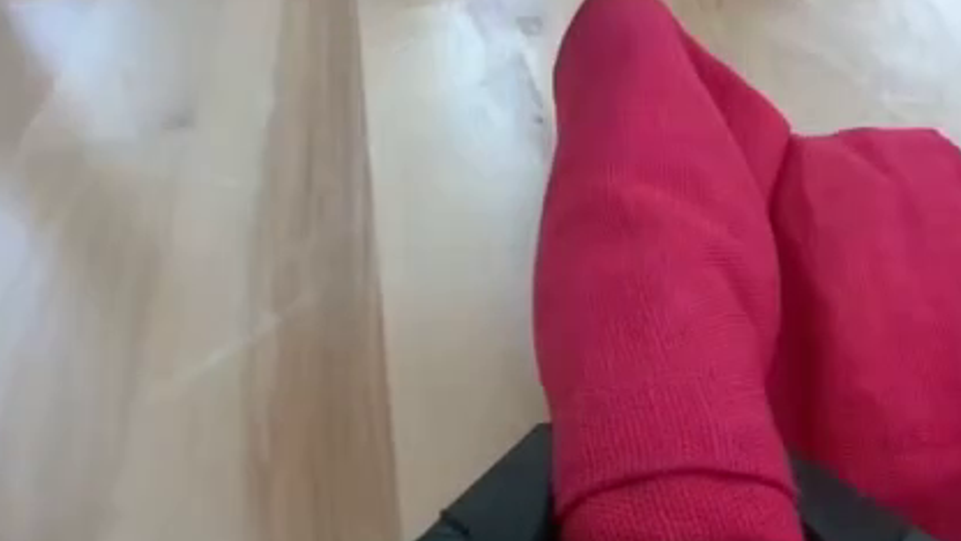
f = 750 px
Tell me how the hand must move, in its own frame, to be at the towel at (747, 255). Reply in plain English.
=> 1.1 cm to the right, 2.9 cm up and 0.1 cm back from the fingertips.
